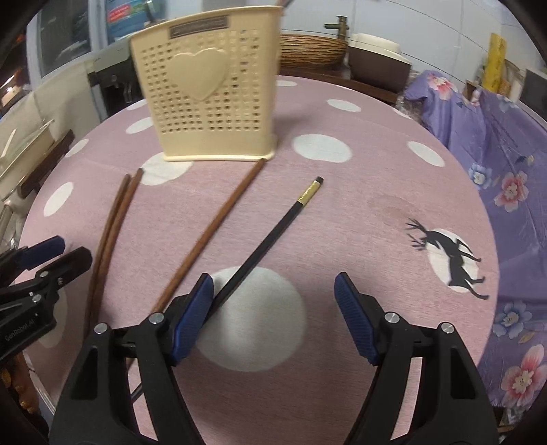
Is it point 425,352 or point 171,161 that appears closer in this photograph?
point 425,352

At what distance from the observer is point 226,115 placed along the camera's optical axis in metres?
0.175

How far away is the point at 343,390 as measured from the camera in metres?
0.085

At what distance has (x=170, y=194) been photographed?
0.593 ft

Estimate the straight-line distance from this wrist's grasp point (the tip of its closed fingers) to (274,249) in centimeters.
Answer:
2.4

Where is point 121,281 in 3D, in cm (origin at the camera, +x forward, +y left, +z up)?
(12.2, 11.4, -4.5)

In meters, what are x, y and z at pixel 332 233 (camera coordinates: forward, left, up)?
(0.156, -0.044, -0.010)

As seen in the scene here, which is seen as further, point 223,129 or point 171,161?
point 171,161

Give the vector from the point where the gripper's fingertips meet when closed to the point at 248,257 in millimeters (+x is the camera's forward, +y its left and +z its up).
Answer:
(13, 19, 11)

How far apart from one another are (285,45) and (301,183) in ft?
2.305

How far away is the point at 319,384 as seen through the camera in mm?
89

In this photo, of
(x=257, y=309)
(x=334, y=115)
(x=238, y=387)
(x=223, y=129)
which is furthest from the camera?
(x=334, y=115)

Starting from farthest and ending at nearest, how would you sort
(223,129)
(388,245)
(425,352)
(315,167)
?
1. (315,167)
2. (223,129)
3. (388,245)
4. (425,352)

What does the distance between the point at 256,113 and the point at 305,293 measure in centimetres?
15.6

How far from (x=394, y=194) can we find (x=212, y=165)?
0.191m

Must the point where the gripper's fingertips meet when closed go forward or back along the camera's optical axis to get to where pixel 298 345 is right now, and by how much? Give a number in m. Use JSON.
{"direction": "back", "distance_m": 0.025}

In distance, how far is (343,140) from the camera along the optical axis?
0.255 meters

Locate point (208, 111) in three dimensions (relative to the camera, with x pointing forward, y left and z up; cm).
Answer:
(17.1, 6.1, 10.2)

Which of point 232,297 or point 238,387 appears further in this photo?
point 232,297

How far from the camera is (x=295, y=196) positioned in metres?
0.181

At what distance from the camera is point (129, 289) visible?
0.390 ft

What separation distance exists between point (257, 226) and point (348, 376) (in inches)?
4.83

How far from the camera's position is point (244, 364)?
3.80 inches

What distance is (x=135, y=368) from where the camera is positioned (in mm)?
84

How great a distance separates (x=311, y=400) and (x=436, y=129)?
769 mm

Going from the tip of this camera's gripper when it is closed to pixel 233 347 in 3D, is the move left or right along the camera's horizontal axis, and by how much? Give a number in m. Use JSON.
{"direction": "left", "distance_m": 0.024}

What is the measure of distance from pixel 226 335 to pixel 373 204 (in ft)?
0.529
